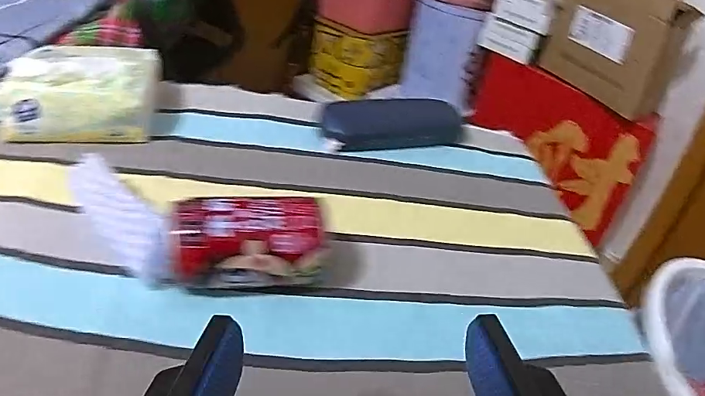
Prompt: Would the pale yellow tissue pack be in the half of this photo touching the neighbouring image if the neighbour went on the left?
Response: yes

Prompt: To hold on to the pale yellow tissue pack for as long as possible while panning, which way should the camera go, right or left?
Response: left

